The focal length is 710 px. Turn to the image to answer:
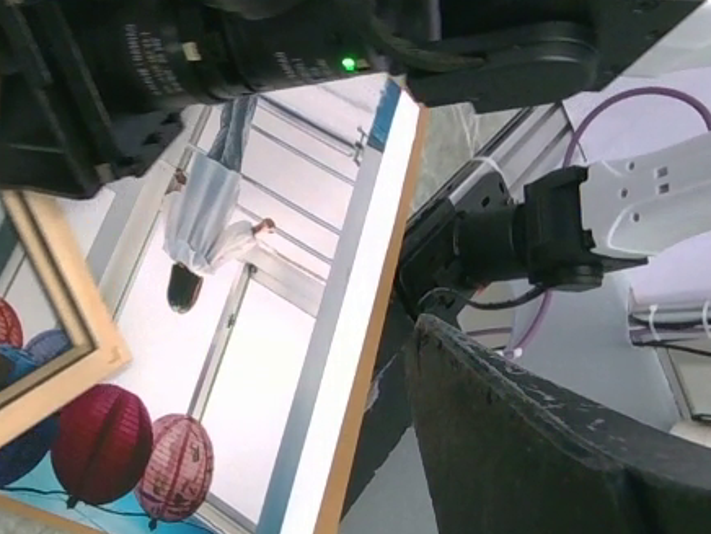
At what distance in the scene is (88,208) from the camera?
0.375 m

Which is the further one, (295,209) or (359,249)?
(359,249)

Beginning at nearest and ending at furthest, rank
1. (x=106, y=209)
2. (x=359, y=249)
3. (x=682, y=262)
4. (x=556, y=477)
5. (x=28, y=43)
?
(x=556, y=477)
(x=28, y=43)
(x=106, y=209)
(x=359, y=249)
(x=682, y=262)

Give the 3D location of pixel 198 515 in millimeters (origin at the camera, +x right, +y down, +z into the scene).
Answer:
(-92, 144, 403)

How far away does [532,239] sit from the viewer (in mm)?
566

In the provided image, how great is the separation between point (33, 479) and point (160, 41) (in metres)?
0.227

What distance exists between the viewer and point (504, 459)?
0.336 feet

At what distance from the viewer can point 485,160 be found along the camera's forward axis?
709mm

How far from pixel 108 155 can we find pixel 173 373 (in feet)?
0.559

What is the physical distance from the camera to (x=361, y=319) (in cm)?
52.7

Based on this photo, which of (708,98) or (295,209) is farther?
(708,98)

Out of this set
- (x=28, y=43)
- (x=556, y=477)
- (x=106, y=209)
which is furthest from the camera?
(x=106, y=209)

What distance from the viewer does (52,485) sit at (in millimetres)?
340

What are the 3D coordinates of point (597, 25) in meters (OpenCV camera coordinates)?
(0.069, -0.070, 0.217)

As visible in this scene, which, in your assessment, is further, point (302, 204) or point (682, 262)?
point (682, 262)

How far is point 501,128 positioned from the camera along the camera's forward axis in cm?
74.3

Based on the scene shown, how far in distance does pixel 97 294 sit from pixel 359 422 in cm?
22.3

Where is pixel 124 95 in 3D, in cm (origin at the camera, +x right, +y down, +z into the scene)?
(-9.0, -6.7, 26.4)

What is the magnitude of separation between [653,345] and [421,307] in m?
0.454

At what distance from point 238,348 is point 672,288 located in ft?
2.080

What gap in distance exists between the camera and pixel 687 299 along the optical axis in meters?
0.888

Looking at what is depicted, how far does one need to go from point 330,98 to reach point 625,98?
0.412 m

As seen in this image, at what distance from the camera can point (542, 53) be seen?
0.211m
